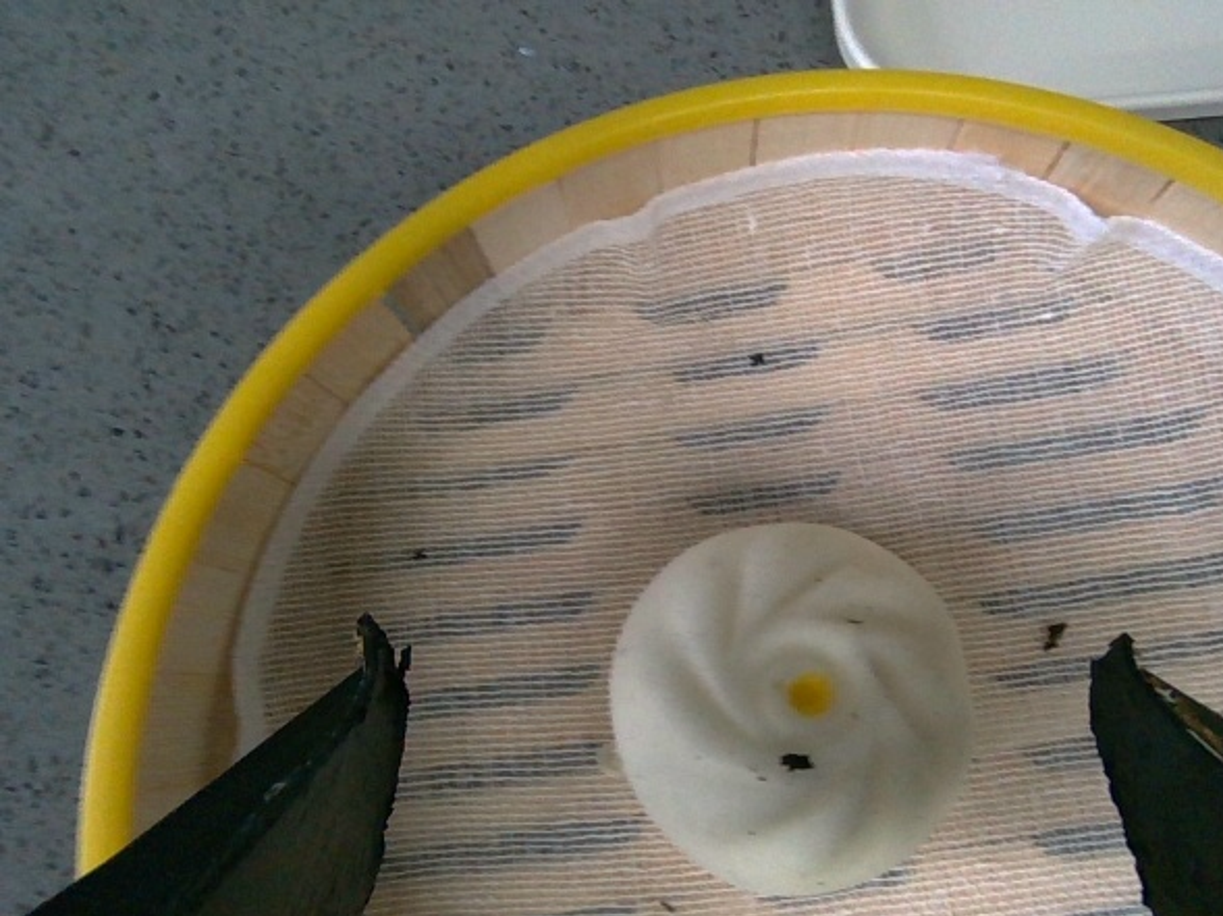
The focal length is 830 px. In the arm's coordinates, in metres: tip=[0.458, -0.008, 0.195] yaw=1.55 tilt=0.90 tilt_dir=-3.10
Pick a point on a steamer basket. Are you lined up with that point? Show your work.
Steamer basket: pixel (162, 725)
Where the gripper would land if lowered vertically: (732, 700)
Gap right in the picture ≈ -0.081 m
Gap up in the picture ≈ -0.005 m
Picture right, in the arm's axes = (cos(yaw), sin(yaw)) = (cos(1.55), sin(1.55)) = (0.021, 1.000)
Picture up, in the arm's axes = (-sin(yaw), cos(yaw)) = (-1.000, 0.021)
Move = gap right * picture right + gap up * picture up = -0.081 * (0.021, 1.000) + (-0.005) * (-1.000, 0.021) = (0.003, -0.081) m
New position = tip + move = (0.458, -0.008) + (0.003, -0.081) = (0.461, -0.089) m
Distance to move = sqrt(0.003^2 + (-0.081)^2) = 0.081 m
Lined up (within 0.02 m)? 0.081 >= 0.02, so no
